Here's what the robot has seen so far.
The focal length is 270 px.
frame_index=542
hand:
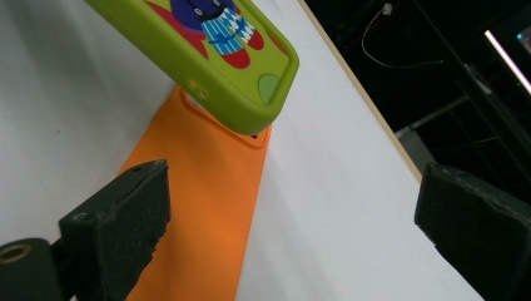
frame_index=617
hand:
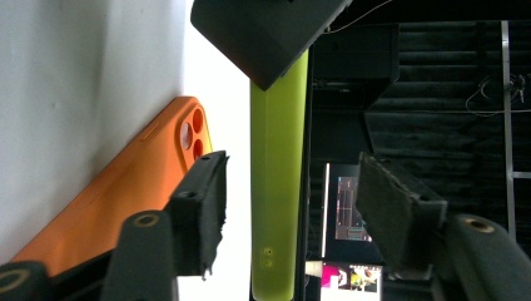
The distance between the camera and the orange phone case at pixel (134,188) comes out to 121 millimeters.
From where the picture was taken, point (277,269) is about 83 millimeters away.
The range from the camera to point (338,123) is 1429 millimeters.
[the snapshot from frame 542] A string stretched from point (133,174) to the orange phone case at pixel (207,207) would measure 76 millimeters.
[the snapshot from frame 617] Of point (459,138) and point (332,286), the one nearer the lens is point (332,286).
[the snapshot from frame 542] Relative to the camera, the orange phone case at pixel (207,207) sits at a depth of 145 millimeters.
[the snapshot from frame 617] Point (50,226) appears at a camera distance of 92 millimeters.
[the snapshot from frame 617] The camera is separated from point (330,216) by 1428 millimeters.
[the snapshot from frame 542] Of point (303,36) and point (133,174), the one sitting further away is point (303,36).
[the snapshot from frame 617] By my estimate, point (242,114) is 350 millimeters from the camera.
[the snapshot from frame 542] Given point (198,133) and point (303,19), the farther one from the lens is point (303,19).
